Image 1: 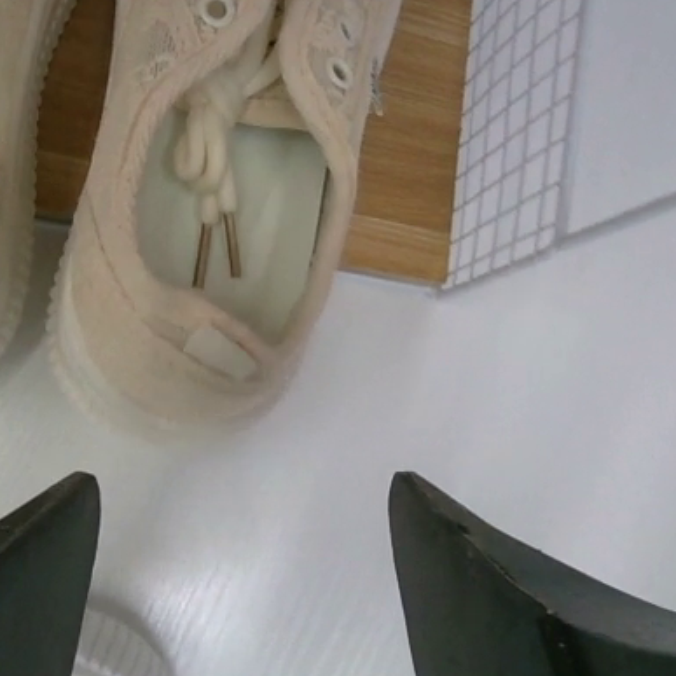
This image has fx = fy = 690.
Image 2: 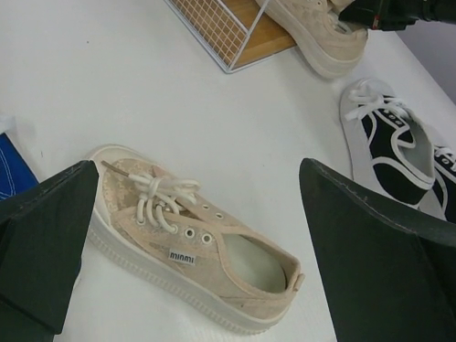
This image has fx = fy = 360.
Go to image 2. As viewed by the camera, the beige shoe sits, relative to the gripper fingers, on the left.
